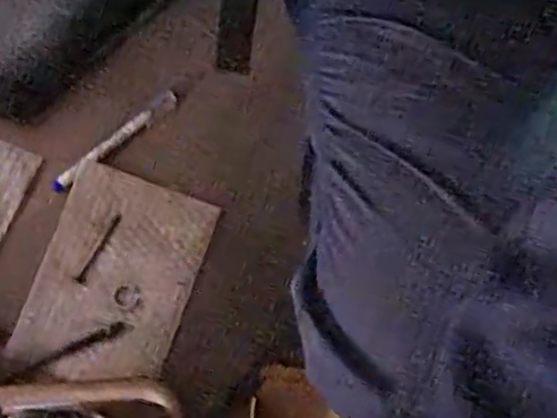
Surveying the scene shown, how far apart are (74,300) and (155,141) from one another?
0.539 ft

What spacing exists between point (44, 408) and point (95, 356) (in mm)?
63

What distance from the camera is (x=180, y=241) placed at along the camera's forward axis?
23.31 inches

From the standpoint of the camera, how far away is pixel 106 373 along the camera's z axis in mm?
551

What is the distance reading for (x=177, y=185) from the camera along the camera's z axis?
60.8 centimetres

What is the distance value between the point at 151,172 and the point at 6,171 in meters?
0.13

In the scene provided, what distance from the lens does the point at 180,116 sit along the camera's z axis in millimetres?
621

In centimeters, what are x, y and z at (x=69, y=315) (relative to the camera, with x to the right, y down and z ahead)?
(-18.1, 9.2, 56.0)

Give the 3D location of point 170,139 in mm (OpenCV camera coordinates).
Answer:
(-101, -64, 617)

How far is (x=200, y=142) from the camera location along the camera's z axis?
617mm

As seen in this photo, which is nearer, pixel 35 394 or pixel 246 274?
pixel 35 394

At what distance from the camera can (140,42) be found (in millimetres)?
620

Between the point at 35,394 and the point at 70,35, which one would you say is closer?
the point at 35,394

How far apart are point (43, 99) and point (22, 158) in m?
0.06

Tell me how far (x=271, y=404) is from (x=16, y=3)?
413 mm

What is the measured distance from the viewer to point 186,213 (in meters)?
0.60

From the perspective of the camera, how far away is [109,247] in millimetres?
583

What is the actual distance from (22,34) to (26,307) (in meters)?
0.24

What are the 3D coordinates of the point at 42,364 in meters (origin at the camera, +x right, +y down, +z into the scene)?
(-0.199, 0.131, 0.541)

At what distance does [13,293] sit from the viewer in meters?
0.56
